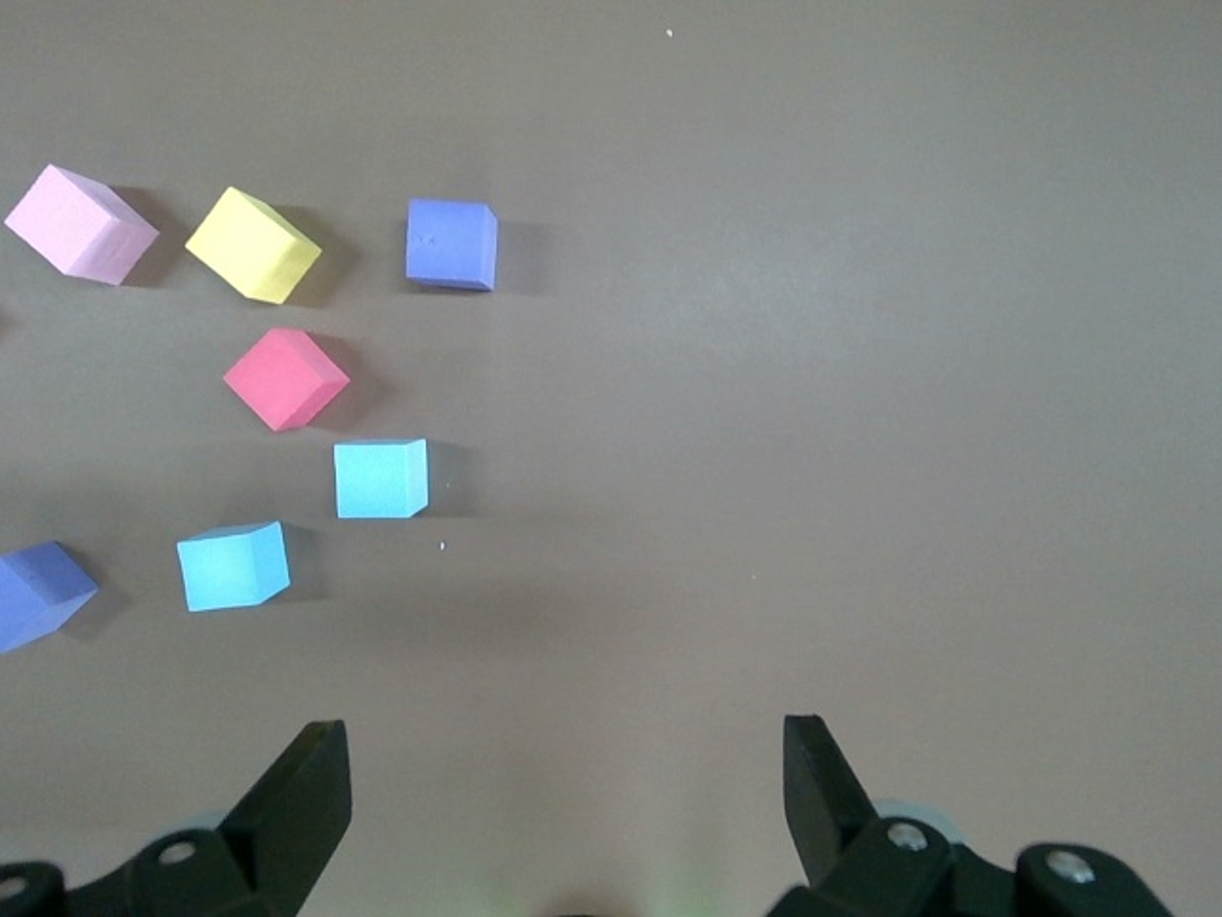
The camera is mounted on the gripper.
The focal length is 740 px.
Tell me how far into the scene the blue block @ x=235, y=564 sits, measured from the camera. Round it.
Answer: Roughly 23 inches
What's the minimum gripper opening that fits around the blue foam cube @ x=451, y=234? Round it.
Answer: Roughly 3 inches
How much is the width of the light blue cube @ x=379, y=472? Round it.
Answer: Roughly 3 inches
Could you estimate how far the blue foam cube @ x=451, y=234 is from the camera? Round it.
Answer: Roughly 23 inches
